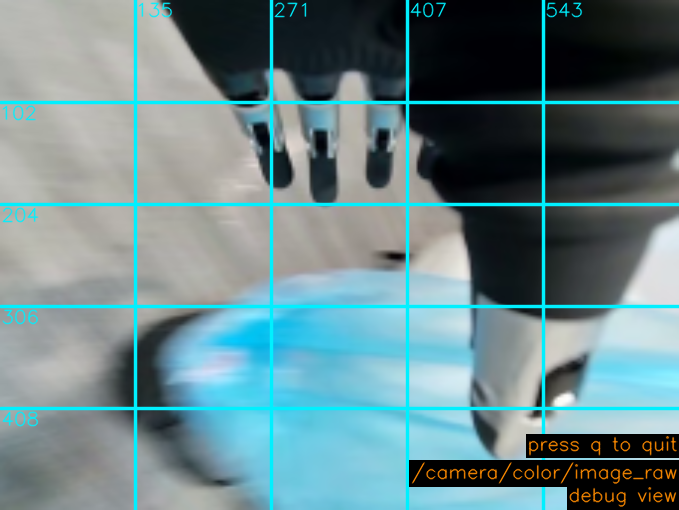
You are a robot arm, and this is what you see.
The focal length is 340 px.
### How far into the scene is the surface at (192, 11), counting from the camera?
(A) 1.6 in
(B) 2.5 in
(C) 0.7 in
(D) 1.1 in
B

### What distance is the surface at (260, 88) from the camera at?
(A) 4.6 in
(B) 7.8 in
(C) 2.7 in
A

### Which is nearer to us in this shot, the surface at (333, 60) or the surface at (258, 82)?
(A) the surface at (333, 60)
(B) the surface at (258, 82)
A

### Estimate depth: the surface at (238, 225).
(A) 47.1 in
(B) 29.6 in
B

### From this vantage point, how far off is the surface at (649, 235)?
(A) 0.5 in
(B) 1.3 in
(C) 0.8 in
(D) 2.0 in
D

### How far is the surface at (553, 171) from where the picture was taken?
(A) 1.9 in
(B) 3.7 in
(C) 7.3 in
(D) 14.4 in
A

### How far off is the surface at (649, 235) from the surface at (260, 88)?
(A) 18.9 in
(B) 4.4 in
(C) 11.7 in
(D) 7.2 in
B

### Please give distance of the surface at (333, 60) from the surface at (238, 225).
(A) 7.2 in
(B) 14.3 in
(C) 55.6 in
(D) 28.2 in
D

